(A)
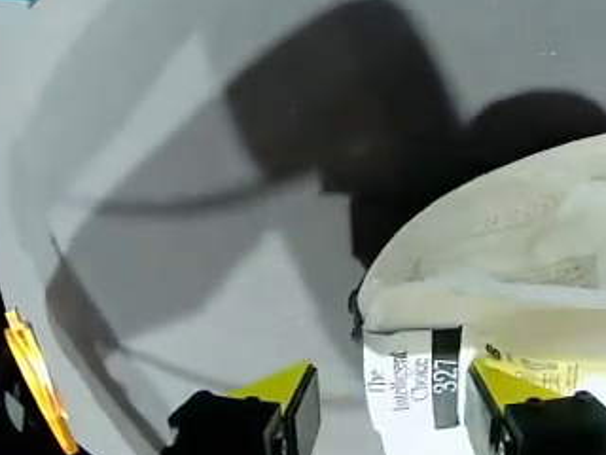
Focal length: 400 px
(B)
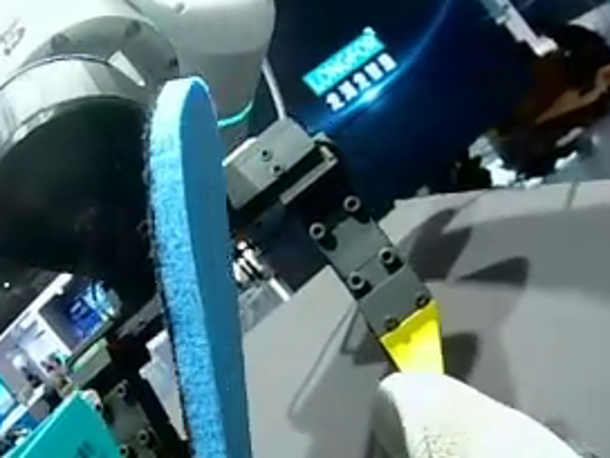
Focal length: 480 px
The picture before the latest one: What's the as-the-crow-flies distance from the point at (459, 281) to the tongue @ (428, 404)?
0.043 m

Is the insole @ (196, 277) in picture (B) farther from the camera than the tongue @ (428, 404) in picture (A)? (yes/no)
no

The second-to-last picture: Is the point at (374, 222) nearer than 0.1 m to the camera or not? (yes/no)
no

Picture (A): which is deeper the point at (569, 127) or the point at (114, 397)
the point at (114, 397)

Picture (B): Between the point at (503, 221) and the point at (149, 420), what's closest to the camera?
the point at (149, 420)

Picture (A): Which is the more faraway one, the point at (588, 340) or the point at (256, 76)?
the point at (256, 76)

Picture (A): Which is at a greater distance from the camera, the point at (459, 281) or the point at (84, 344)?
the point at (84, 344)

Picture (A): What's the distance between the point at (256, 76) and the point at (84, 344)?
0.342 m

